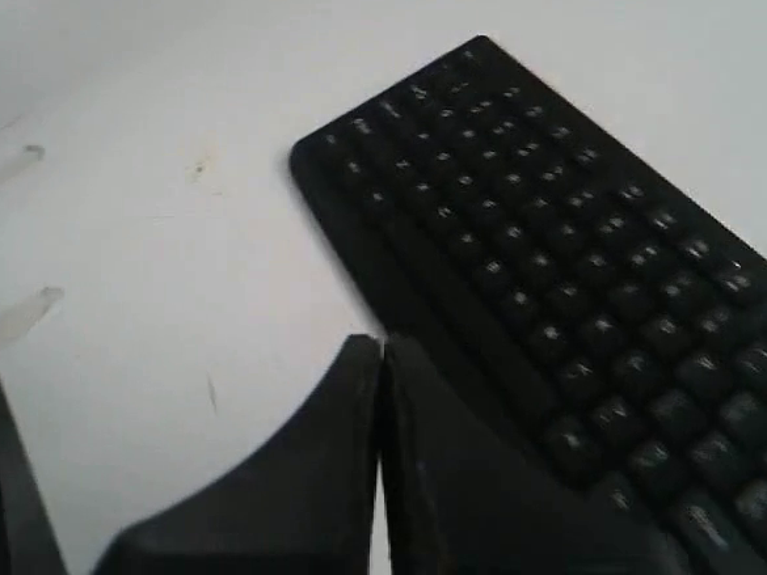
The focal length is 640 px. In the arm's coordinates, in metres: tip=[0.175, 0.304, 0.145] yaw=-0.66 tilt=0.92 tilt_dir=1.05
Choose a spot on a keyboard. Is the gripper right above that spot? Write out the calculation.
Keyboard: at (544, 248)
Where the gripper would land: (440, 533)
Offset right in the picture ≈ 0.054 m
Offset up in the picture ≈ 0.115 m
Picture right, in the arm's axes = (cos(yaw), sin(yaw)) = (cos(-0.66), sin(-0.66)) = (0.790, -0.613)
Picture up, in the arm's axes = (-sin(yaw), cos(yaw)) = (0.613, 0.790)
Move = offset right × picture right + offset up × picture up = 0.054 × (0.790, -0.613) + 0.115 × (0.613, 0.790) = (0.113, 0.058) m
New position = tip + move = (0.175, 0.304) + (0.113, 0.058) = (0.288, 0.362) m
Length of the move = √(0.113² + 0.058²) = 0.127 m
Lined up (within 0.02 m)? 0.127 ≥ 0.02, so no
